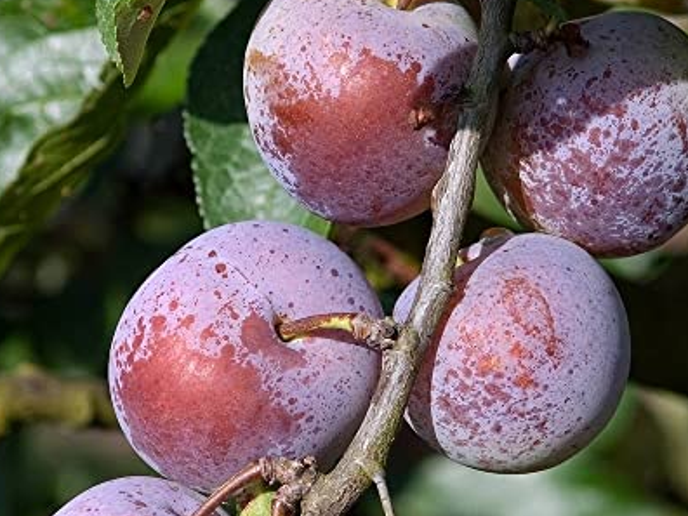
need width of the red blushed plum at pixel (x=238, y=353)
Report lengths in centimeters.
4.3 centimeters
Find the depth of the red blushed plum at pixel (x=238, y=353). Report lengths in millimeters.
347 millimeters
